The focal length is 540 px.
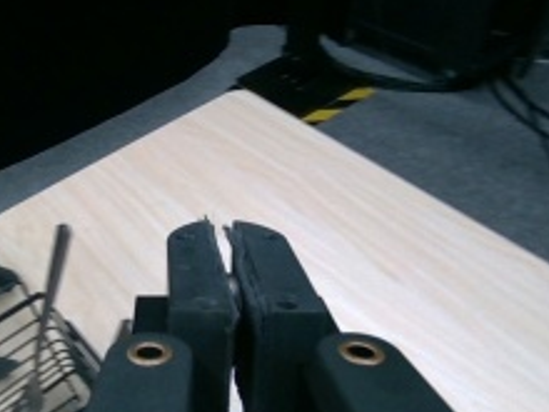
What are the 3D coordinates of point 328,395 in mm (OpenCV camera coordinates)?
(6, 23, 68)

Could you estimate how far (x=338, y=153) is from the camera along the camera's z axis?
653 millimetres

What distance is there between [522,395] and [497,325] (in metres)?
0.063

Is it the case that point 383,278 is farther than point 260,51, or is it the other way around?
point 260,51

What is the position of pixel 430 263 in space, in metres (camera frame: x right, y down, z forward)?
(0.142, 0.054, 0.541)

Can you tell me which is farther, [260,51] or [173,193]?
[260,51]

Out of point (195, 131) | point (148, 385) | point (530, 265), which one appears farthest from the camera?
point (195, 131)

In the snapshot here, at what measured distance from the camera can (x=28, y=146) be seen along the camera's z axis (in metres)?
1.347

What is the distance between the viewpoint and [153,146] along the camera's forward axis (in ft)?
2.157

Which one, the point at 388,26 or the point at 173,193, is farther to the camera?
the point at 388,26

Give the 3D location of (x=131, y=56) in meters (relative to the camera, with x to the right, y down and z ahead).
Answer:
(-0.390, -0.408, 1.446)

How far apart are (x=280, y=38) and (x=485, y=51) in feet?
2.122

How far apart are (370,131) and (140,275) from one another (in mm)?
1308

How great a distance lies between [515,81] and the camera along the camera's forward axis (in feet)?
6.261

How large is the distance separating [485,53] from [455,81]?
11.0 centimetres

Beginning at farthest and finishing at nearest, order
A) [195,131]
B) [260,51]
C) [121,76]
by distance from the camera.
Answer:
[260,51]
[121,76]
[195,131]

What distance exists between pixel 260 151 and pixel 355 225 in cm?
15.4

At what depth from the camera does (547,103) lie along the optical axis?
182.6 centimetres

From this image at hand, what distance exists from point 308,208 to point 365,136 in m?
1.162

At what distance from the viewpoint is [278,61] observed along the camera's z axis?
74.52 inches

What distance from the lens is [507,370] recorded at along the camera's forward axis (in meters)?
0.464

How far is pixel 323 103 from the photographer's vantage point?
5.911ft

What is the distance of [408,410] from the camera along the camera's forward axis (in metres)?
0.062
